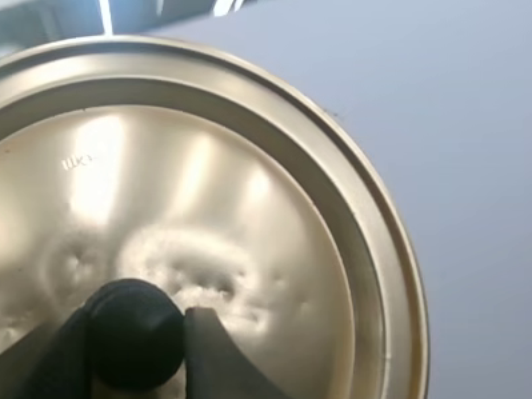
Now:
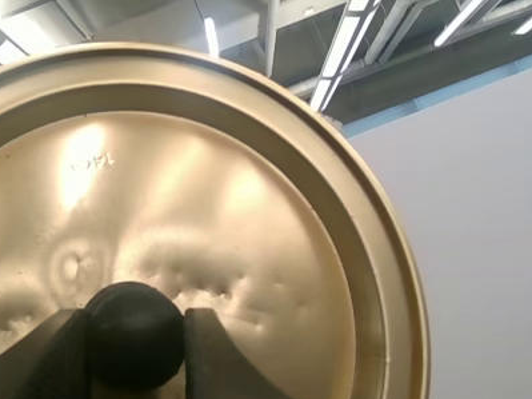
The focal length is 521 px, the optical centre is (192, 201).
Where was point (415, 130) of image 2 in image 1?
[309, 10]
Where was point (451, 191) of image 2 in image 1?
[344, 88]
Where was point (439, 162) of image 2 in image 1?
[333, 52]
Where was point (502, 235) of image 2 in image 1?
[394, 144]
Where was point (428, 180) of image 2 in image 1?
[320, 73]
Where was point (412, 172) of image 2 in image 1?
[302, 62]
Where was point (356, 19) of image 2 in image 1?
out of view
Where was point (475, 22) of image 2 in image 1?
out of view
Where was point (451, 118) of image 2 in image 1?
out of view
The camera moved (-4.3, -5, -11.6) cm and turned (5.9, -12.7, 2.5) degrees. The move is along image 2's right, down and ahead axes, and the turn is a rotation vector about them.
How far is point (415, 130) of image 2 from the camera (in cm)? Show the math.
In image 1: (309, 10)
Lens distortion: small
Without the rotation = (309, 10) rotated by (-5.9, 12.7, -2.5) degrees = (425, 49)
Parallax in y = 49 - 130 = -81 px
Pixels from centre = 49 - 201 = -152 px
Depth = (focal length · move down - pixels from centre · move ahead) / parallax = (521 · (-5) - (-152) · (-11.6)) / (-81) = (-2605 - 1763.2) / (-81) = -4368.2 / (-81) = 53.9 cm
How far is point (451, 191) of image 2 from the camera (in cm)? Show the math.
In image 1: (344, 88)
Lens distortion: small
Without the rotation = (344, 88) rotated by (-5.9, 12.7, -2.5) degrees = (472, 126)
Parallax in y = 126 - 191 = -65 px
Pixels from centre = 126 - 201 = -75 px
Depth = (focal length · move down - pixels from centre · move ahead) / parallax = (521 · (-5) - (-75) · (-11.6)) / (-65) = (-2605 - 870) / (-65) = -3475 / (-65) = 53.5 cm
